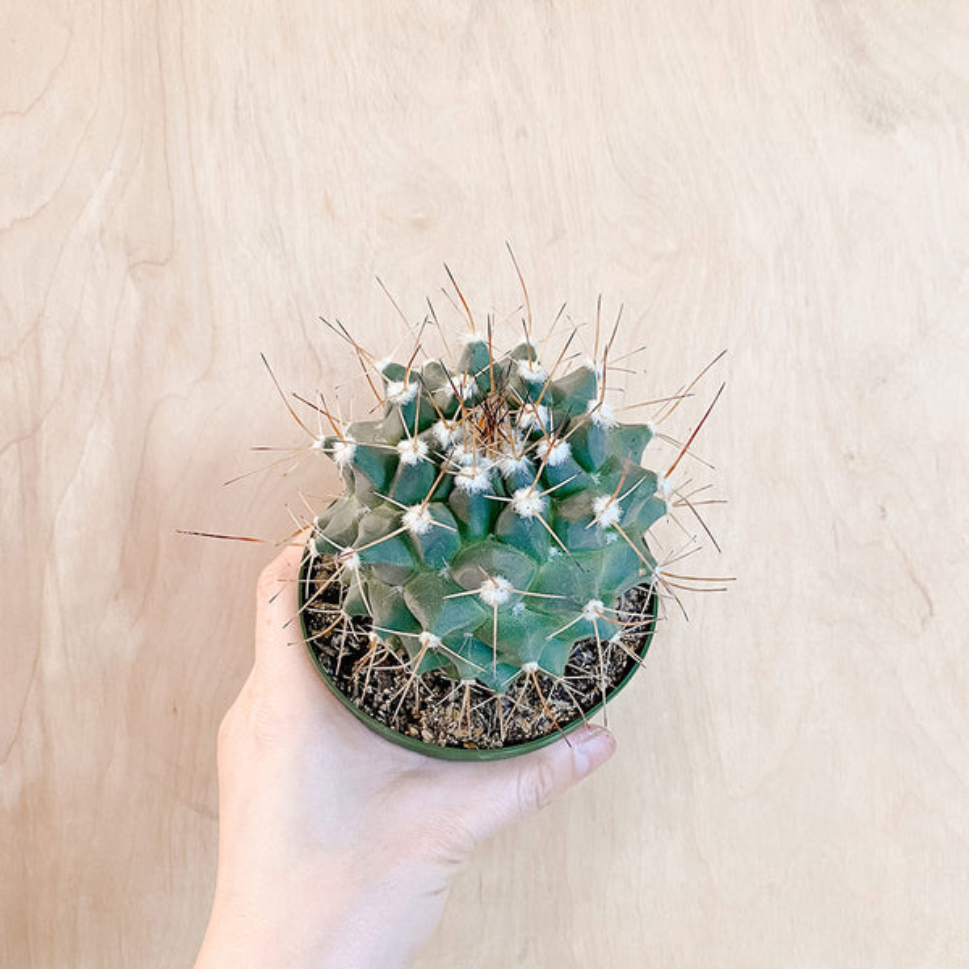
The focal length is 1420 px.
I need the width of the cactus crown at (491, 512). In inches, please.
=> 3.6 in.
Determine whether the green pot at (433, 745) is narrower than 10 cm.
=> Yes.
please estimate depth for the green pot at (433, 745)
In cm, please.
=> 43.2 cm.
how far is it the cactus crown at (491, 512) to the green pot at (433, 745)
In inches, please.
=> 3.6 in.
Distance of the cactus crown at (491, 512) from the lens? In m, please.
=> 0.378 m.
